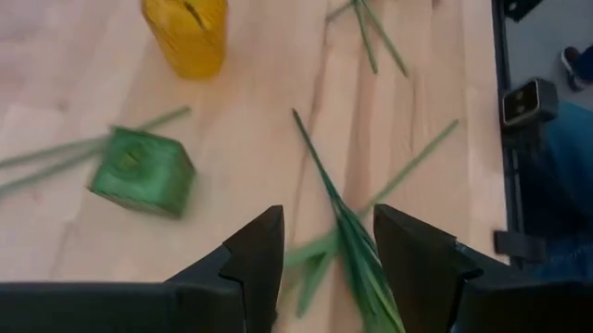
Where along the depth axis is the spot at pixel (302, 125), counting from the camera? 12.6 in
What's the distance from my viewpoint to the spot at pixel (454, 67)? 15.0 in
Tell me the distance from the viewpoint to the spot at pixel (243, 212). 11.1 in
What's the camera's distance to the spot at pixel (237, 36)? 13.5 in
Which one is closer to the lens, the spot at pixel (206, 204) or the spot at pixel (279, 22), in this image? The spot at pixel (206, 204)
